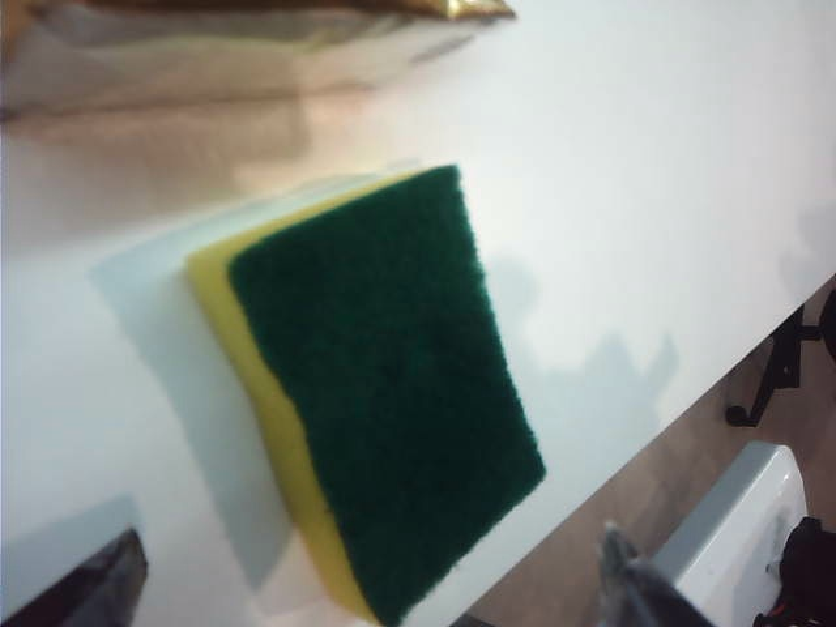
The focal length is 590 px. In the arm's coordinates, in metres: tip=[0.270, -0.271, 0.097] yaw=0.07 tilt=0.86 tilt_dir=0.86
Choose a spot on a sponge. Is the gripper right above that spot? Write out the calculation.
Sponge: pixel (346, 307)
Going straight down, the gripper lands at: (215, 475)
Offset right in the image: about 0.018 m
Offset up in the image: about 0.042 m
Image right, in the arm's axes = (cos(yaw), sin(yaw)) = (cos(0.07), sin(0.07)) = (0.998, 0.070)
Image up, in the arm's axes = (-sin(yaw), cos(yaw)) = (-0.070, 0.998)
Move = offset right * image right + offset up * image up = 0.018 * (0.998, 0.070) + 0.042 * (-0.070, 0.998) = (0.015, 0.043) m
Goal = tip + move = (0.270, -0.271) + (0.015, 0.043) = (0.285, -0.228) m
Length of the move = sqrt(0.015^2 + 0.043^2) = 0.046 m
Lined up (within 0.02 m)? 0.046 >= 0.02, so no
